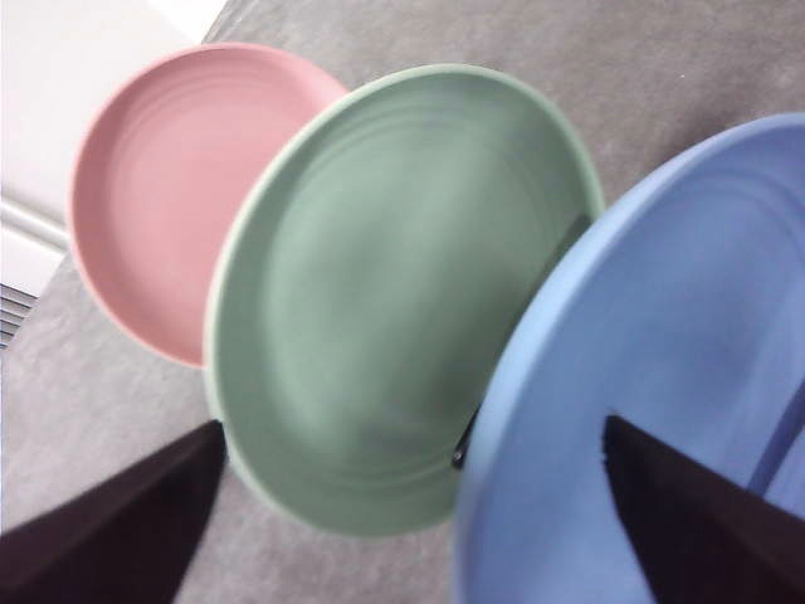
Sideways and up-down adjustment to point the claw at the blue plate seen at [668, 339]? Right by 7.5 centimeters and up by 0.0 centimeters
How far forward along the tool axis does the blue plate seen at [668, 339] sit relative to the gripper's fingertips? About 4.9 centimeters
